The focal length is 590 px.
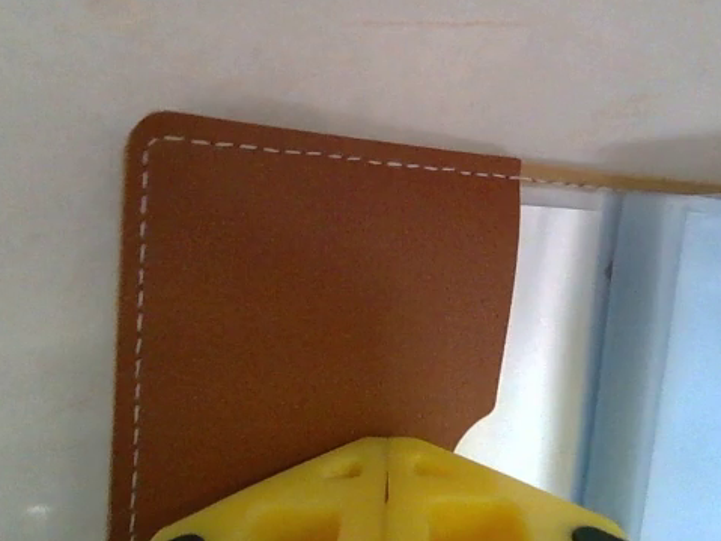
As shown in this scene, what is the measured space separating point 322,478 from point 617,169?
0.225ft

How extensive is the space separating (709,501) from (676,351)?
27mm

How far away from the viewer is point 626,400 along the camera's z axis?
94 mm

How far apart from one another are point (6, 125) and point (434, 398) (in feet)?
0.235

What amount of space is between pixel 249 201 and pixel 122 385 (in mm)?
30

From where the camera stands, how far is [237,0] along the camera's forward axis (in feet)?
0.266

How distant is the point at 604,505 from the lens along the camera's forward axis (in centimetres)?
9.9

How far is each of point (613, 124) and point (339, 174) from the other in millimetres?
49

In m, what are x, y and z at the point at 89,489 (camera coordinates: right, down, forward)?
(-0.039, 0.032, 0.088)

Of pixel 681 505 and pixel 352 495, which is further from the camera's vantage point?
pixel 681 505

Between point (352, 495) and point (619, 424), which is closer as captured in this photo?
point (352, 495)

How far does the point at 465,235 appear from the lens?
0.090m

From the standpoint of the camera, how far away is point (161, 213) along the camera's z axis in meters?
0.077

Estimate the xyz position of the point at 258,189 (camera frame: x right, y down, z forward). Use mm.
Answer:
(-14, -11, 80)

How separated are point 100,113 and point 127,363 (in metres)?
0.034

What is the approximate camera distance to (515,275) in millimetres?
94

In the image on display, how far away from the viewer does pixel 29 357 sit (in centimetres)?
8.3

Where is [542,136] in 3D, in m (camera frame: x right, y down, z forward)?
(0.030, -0.022, 0.094)

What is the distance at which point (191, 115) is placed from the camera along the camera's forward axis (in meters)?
0.077

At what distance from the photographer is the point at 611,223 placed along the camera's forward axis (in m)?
0.100
